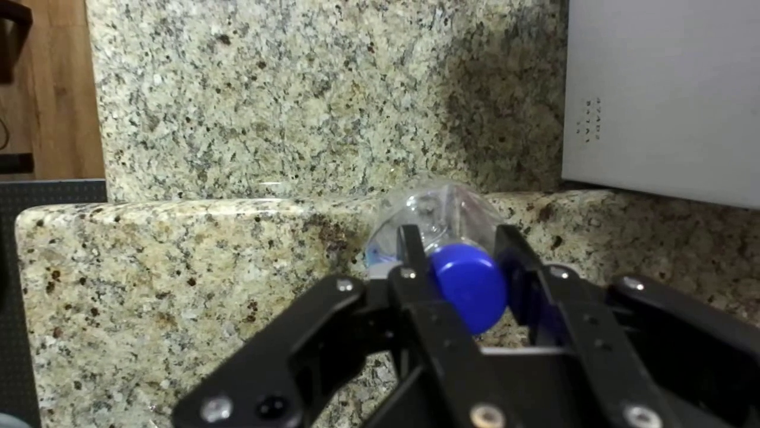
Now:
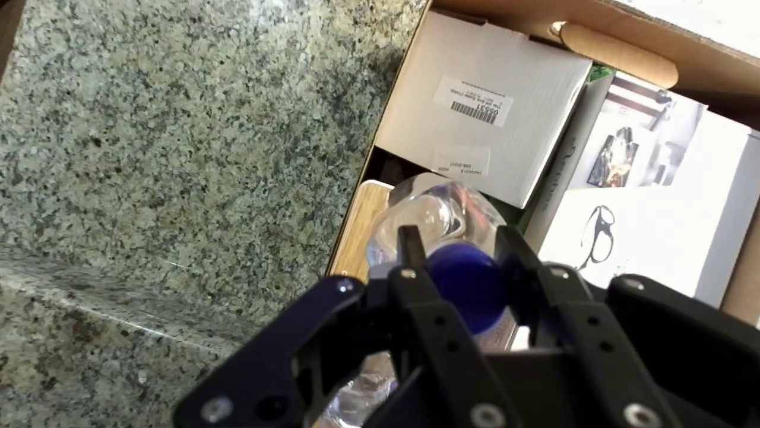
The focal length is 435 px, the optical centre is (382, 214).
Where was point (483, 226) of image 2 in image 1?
moved
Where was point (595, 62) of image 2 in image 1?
out of view
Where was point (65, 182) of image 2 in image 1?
[205, 101]
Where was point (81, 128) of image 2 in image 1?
[197, 26]
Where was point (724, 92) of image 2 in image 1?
out of view
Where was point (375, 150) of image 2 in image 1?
out of view
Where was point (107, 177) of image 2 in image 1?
[250, 76]
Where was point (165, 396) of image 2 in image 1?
hidden
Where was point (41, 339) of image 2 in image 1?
[285, 263]
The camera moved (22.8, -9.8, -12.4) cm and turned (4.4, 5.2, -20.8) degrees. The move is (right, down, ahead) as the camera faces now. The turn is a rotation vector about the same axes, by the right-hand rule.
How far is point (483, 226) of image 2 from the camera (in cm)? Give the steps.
In image 1: it moved, so can't triangulate
Depth by eye ≈ 18.4 cm
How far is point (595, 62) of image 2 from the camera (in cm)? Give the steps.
In image 1: out of view, so can't triangulate
Depth by eye ≈ 35.9 cm
